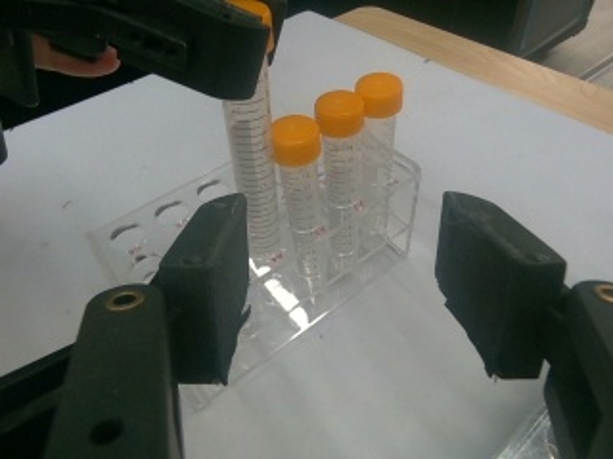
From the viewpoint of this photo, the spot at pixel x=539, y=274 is 7 centimeters away.
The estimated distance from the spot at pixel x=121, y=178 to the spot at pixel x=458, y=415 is 30 centimeters.
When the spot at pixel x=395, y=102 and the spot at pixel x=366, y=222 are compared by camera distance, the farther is the spot at pixel x=366, y=222.
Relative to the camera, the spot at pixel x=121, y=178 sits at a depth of 35 centimeters.
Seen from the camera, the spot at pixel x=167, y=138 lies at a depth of 38 centimeters.
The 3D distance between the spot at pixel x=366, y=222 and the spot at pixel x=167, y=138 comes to 23 centimeters.
